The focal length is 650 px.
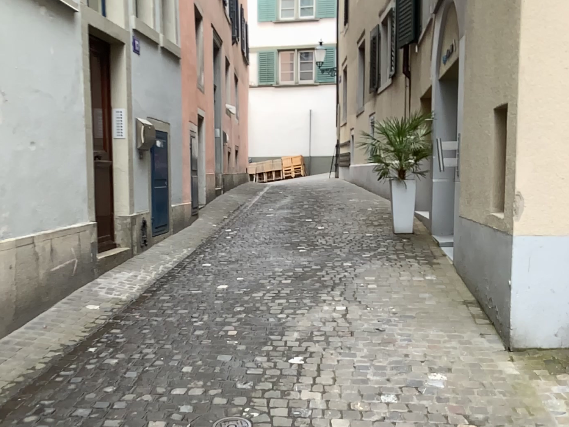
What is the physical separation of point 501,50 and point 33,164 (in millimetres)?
3257

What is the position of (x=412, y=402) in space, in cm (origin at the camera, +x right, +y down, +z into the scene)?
(65, 96, 334)

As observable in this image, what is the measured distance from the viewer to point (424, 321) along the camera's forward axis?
4642 mm

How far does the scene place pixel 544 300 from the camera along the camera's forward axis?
4.11 metres

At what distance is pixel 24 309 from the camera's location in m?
4.52

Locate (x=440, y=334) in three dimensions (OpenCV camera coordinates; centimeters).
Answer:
(103, 81, 438)

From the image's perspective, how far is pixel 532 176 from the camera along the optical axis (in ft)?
13.4

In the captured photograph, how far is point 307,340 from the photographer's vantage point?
4287 millimetres

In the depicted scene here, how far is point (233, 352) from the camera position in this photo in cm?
407

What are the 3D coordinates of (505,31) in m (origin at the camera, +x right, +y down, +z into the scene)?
(1.37, -1.13, 4.20)

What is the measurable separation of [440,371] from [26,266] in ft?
9.43

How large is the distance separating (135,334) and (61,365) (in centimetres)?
70

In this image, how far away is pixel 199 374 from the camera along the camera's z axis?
3.72 metres

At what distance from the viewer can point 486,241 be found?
4.62 m

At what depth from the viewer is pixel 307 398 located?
3377mm
